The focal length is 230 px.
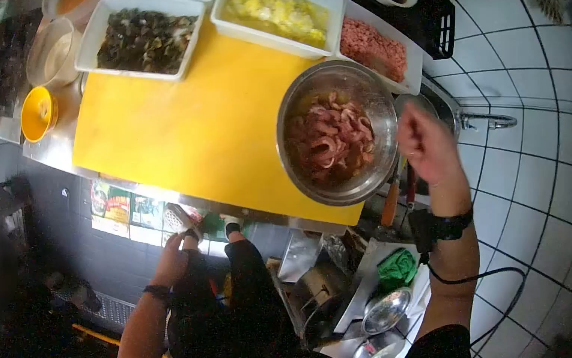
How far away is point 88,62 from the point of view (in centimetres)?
23.9

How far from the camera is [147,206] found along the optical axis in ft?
3.35

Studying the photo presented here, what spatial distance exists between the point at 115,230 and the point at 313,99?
1200mm

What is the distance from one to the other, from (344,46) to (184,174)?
38.0 centimetres

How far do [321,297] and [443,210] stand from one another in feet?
1.82

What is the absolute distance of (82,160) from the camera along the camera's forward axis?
0.31 metres

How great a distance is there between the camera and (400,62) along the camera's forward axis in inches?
16.30

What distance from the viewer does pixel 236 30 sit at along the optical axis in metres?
0.29

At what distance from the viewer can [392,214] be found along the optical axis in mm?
461

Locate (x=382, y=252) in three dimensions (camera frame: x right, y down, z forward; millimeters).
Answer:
(259, 195, 557)

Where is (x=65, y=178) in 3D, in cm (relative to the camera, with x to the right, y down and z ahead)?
(-120.1, 0.1, 83.8)

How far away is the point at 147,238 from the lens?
104.8 cm

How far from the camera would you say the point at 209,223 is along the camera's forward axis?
1.13 metres

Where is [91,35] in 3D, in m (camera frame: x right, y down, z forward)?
(-0.310, -0.237, 0.217)

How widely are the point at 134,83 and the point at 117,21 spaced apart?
12.5 cm

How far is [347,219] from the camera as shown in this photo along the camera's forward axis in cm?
47.2

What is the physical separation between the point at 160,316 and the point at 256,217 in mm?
769
